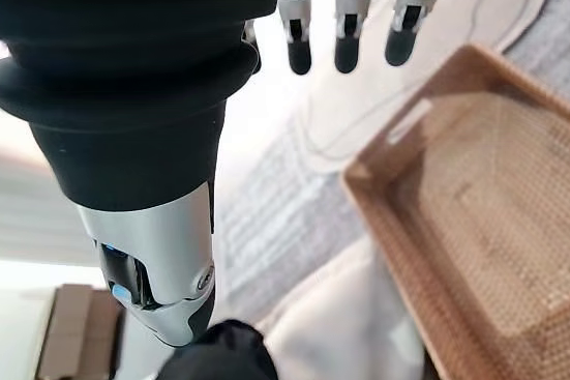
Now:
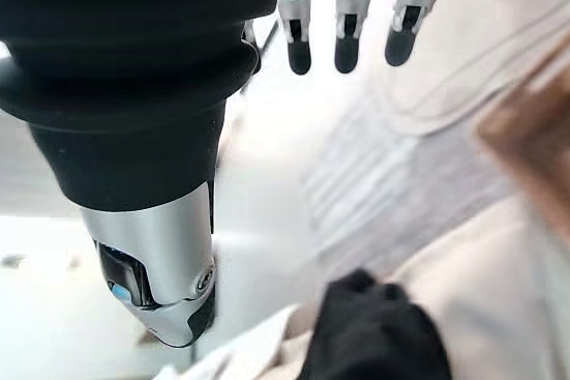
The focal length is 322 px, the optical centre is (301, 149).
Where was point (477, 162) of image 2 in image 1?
hidden
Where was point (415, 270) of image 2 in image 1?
[287, 306]
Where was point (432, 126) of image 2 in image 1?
[338, 167]
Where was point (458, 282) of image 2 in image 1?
[307, 316]
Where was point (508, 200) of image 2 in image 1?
[364, 239]
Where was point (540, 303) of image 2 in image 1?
[367, 337]
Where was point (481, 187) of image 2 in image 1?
hidden
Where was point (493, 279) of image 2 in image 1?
[335, 312]
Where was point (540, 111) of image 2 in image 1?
[400, 159]
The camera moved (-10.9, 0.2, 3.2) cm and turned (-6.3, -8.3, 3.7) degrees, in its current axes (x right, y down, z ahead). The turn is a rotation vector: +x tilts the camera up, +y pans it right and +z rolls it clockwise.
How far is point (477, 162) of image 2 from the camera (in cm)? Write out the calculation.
Match in image 1: hidden, so can't triangulate
Depth ≈ 69.8 cm
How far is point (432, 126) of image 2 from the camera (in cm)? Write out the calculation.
Match in image 1: (338, 167)
Lens distortion: small
With the camera's turn undone = (338, 167) rotated by (6.3, 8.3, -3.7) degrees = (386, 127)
Disparity in x = 386 − 432 = -46 px
Pixels from centre = 386 − 301 = 85 px
Depth = (focal length × move right − pixels from centre × move ahead) ÷ disparity = (322 × (-10.9) − 85 × 3.2) ÷ (-46) = (-3509.8 − 272) ÷ (-46) = -3781.8 ÷ (-46) = 82.2 cm
